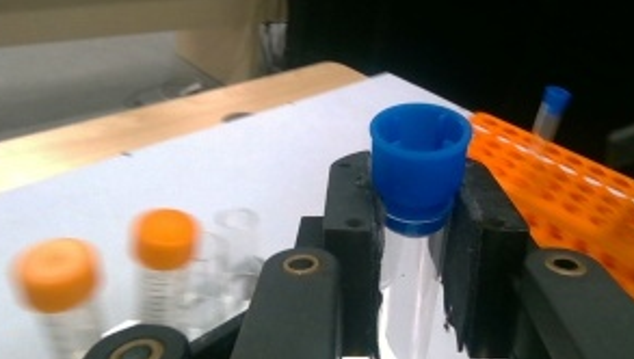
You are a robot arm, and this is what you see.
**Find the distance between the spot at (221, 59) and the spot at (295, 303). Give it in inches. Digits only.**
81.3

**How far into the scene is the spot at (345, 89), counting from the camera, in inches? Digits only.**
23.8

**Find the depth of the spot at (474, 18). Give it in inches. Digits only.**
46.0

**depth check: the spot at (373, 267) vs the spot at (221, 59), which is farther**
spot at (221, 59)

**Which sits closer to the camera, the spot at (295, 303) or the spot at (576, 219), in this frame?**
spot at (295, 303)

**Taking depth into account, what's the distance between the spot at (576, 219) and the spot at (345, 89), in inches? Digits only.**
13.3

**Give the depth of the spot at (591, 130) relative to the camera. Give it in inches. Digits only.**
39.3

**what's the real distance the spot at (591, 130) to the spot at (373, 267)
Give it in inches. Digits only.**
43.5

